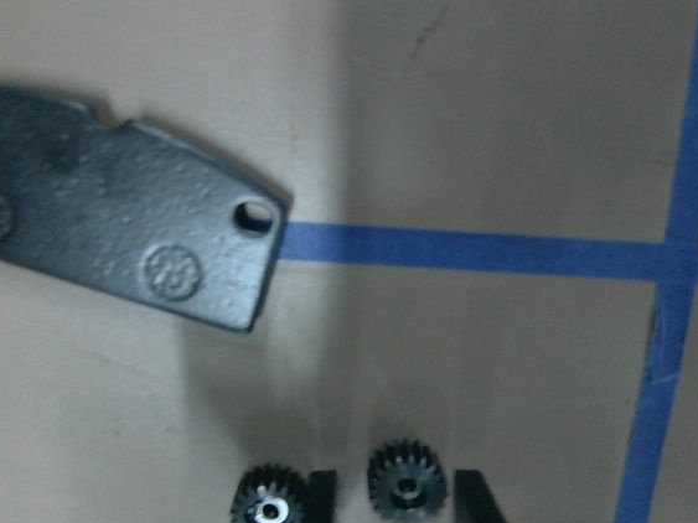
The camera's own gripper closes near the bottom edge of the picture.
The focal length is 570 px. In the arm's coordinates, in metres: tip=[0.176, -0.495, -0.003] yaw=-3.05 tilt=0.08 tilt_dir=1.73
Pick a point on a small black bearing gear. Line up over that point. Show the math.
Small black bearing gear: pixel (406, 477)
Where the gripper would land: (395, 505)
Offset right in the picture ~ 0.002 m
Offset up in the picture ~ 0.010 m
Picture right, in the arm's axes = (cos(yaw), sin(yaw)) = (cos(-3.05), sin(-3.05)) = (-0.996, -0.091)
Picture up, in the arm's axes = (-sin(yaw), cos(yaw)) = (0.091, -0.996)
Move = offset right * picture right + offset up * picture up = 0.002 * (-0.996, -0.091) + 0.010 * (0.091, -0.996) = (-0.001, -0.010) m
Goal = tip + move = (0.176, -0.495) + (-0.001, -0.010) = (0.175, -0.505) m
Length of the move = sqrt((-0.001)**2 + (-0.010)**2) = 0.010 m
Lined up before the move (within 0.02 m)? 0.010 < 0.02, so yes
